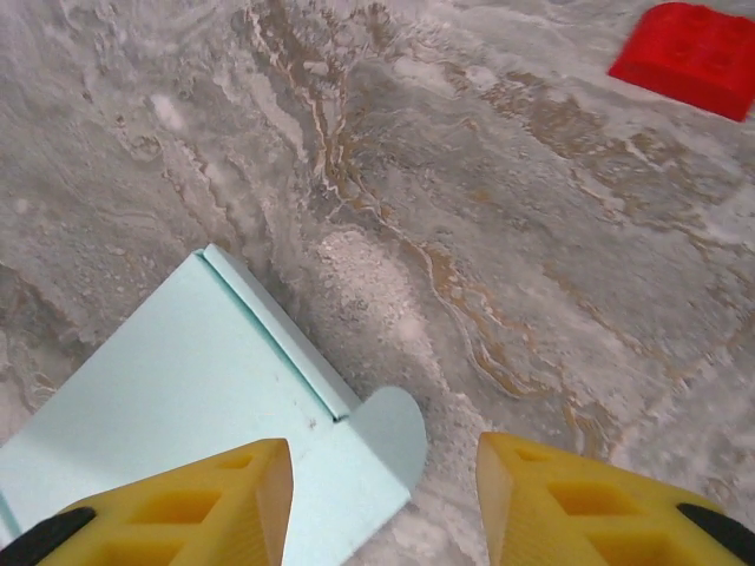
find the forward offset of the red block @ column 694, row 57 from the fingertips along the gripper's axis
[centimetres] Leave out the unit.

15.3

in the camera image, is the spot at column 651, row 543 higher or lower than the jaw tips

lower

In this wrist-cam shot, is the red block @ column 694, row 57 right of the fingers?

yes

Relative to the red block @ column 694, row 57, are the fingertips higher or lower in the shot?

lower

